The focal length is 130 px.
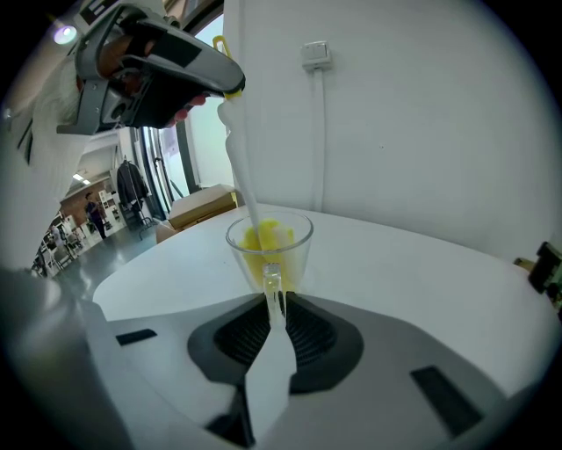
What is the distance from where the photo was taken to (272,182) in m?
0.472

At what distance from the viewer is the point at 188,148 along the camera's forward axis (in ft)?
3.335

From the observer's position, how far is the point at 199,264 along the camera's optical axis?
225mm

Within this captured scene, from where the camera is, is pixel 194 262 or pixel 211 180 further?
pixel 211 180

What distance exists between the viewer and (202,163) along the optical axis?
104.1 centimetres

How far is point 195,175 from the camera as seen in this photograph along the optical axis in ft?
3.739

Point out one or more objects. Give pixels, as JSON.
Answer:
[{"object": "cup", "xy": [283, 253]}, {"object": "brush", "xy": [239, 159]}, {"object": "table", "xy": [413, 264]}]

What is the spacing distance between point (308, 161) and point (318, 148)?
4.8 cm

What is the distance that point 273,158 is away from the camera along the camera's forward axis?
42.8cm

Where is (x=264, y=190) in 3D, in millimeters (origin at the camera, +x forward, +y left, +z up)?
(500, 59, 144)

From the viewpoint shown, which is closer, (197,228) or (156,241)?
(197,228)

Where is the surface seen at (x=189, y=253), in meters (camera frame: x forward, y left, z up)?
(0.256, 0.200, -0.057)

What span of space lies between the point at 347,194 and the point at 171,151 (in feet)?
5.804

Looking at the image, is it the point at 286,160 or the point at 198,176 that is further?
the point at 198,176

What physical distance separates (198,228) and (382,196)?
55.3cm

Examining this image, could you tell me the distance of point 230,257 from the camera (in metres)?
0.241

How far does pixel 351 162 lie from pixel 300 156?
0.156m

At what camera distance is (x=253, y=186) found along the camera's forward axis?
0.513 metres
